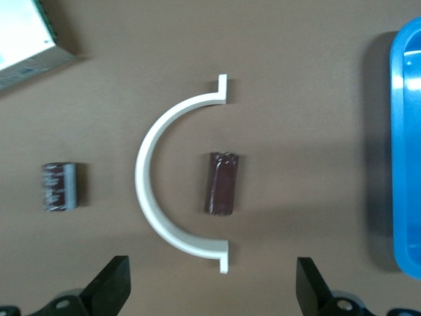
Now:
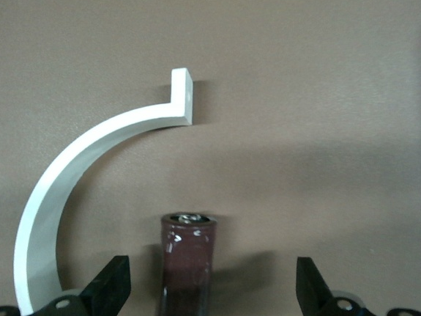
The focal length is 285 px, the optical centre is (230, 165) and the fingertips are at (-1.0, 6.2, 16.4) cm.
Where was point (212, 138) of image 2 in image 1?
[236, 111]
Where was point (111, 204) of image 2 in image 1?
[180, 146]
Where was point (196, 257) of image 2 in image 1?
[229, 171]
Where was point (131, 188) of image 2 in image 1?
[191, 137]
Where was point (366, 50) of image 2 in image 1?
[324, 64]
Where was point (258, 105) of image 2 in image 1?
[262, 94]
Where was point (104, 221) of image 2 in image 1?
[177, 155]
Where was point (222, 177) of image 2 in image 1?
[242, 133]
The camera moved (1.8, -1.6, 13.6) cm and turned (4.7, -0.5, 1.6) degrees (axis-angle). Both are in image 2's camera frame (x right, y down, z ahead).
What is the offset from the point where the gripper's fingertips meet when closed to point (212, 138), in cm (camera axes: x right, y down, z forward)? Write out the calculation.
In image 1: (236, 111)
Lens distortion: small
Without the rotation = (236, 111) rotated by (-4.7, 0.5, -1.6) degrees = (237, 135)
Shift in x = 237 - 212 = 25 px
Pixels from centre = 237 - 230 = 7 px
Depth = (focal length × move right - pixels from centre × move ahead) / shift = (285 × 1.8 - 7 × 13.6) / 25 = (513 - 95.2) / 25 = 417.8 / 25 = 16.7 cm
Right of the camera = (x - centre x) × depth / focal length = (212 - 230) × 16.7 / 285 = -1.1 cm
Down from the camera = (y - centre y) × depth / focal length = (138 - 165) × 16.7 / 285 = -1.6 cm
From the fingertips = (right, down, depth) - fingertips = (-1.1, -1.6, 16.7) - (-1.0, 6.2, 16.4) = (-0.1, -7.8, 0.3) cm
If I closed now, would that point be between the fingertips? no
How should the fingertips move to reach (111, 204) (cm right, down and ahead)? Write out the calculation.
In image 1: (180, 146)
Lens distortion: small
Without the rotation = (180, 146) rotated by (-4.7, 0.5, -1.6) degrees = (182, 171)
Shift in x = 182 - 111 = 71 px
Pixels from centre = 182 - 230 = -48 px
Depth = (focal length × move right - pixels from centre × move ahead) / shift = (285 × 1.8 - (-48) × 13.6) / 71 = (513 - (-652.8)) / 71 = 1165.8 / 71 = 16.4 cm
Right of the camera = (x - centre x) × depth / focal length = (111 - 230) × 16.4 / 285 = -6.8 cm
Down from the camera = (y - centre y) × depth / focal length = (204 - 165) × 16.4 / 285 = 2.2 cm
From the fingertips = (right, down, depth) - fingertips = (-6.8, 2.2, 16.4) - (-1.0, 6.2, 16.4) = (-5.8, -4.0, 0.0) cm
If I closed now, would that point be between the fingertips? no
